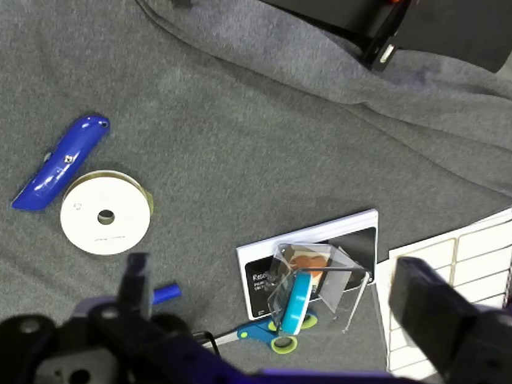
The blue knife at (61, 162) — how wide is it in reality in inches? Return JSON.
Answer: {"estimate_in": 1.3}
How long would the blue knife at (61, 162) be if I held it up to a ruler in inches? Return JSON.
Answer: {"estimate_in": 5.4}
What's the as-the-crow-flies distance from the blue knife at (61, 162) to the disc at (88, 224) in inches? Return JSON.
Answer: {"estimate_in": 3.1}
